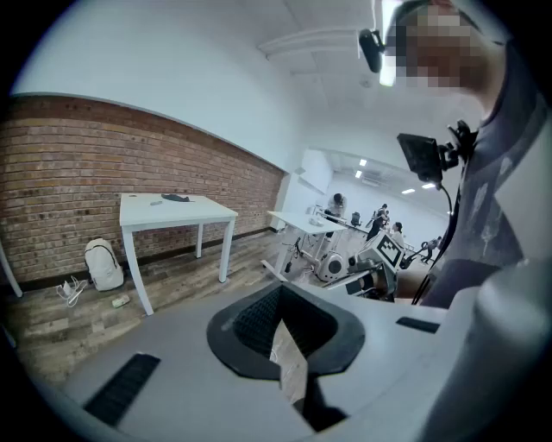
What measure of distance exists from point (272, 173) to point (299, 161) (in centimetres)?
67.7

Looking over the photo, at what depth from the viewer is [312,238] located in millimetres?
3009

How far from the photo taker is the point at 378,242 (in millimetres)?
209

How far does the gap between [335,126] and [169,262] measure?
3.52 m

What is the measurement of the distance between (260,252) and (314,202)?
463.9 centimetres

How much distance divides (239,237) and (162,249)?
128.7 centimetres

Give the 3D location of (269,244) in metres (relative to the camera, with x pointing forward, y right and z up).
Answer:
(2.430, -0.171, -0.474)

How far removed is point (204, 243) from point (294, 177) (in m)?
2.29

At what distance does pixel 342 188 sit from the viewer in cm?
613.3

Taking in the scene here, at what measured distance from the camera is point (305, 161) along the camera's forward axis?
2.80 metres

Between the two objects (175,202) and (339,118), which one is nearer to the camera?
(175,202)

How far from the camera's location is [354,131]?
6.713 ft

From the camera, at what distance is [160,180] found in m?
0.93

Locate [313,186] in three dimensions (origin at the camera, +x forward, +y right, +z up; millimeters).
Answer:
(4851, 1344, 1298)

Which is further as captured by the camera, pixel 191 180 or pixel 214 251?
pixel 214 251

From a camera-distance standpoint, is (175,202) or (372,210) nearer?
(175,202)

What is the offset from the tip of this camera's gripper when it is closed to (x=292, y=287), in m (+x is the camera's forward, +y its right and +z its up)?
(-0.011, 0.004, -0.002)

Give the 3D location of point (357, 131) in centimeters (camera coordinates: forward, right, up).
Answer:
(201.4, 152.3, 170.3)

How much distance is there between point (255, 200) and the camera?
234.1 centimetres

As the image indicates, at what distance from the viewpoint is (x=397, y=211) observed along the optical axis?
4.80 metres

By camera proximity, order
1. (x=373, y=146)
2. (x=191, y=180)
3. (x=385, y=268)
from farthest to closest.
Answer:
(x=373, y=146)
(x=191, y=180)
(x=385, y=268)

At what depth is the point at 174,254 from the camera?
1.26m

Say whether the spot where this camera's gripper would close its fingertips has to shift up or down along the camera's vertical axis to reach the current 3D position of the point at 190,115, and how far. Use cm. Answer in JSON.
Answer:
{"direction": "up", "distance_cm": 95.4}

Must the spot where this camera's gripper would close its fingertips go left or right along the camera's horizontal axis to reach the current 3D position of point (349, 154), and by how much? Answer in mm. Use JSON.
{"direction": "right", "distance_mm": 1375}

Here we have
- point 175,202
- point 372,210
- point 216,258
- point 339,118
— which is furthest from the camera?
point 372,210

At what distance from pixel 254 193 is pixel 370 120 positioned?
2.66m

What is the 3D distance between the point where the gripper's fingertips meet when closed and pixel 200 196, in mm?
1434
